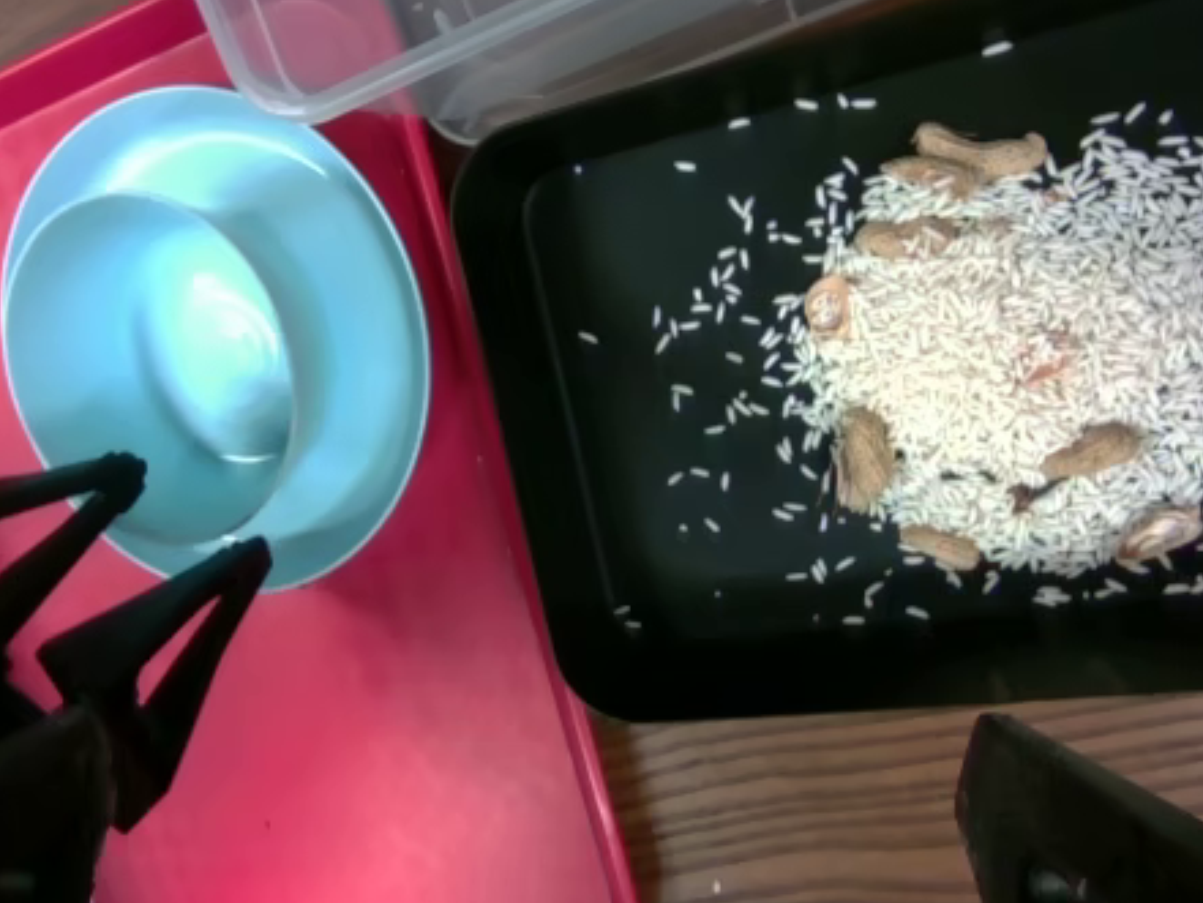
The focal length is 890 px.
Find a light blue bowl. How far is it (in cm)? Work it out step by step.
Position in the image: (219, 326)
Edge pixels: (6, 336), (424, 336)
Size in pixels = 424 - 6 = 418 px
Actual size: about 14.9 cm
Depth = focal length * actual size / size in pixels = 890 * 14.9 / 418 = 31.7 cm
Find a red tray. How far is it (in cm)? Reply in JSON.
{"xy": [388, 795], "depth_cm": 36.2}
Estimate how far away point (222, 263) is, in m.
0.330
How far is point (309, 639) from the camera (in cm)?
35.8
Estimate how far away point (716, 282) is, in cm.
28.0
